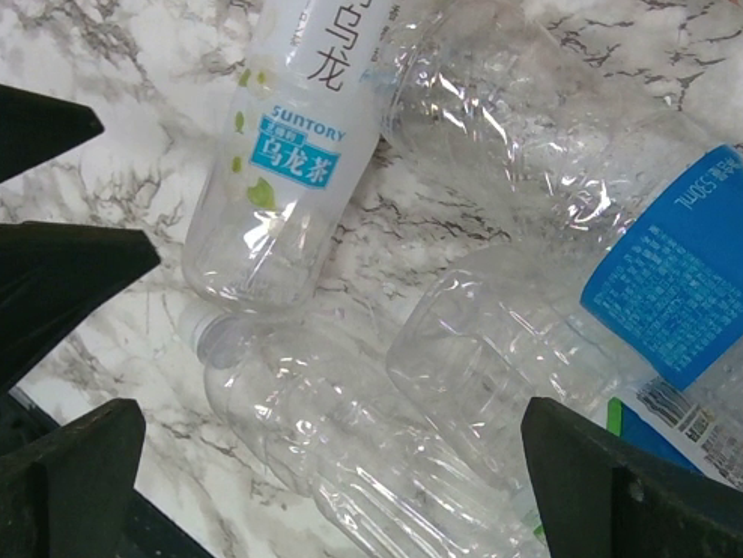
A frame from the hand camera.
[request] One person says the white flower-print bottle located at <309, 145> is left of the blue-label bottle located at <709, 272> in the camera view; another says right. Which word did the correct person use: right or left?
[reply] left
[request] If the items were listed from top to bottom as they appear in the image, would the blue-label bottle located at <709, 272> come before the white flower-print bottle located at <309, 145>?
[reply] no
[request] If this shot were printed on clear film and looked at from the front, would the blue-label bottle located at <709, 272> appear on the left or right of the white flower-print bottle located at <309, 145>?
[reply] right
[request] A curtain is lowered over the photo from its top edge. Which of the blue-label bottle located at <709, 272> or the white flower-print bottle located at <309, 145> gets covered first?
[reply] the white flower-print bottle
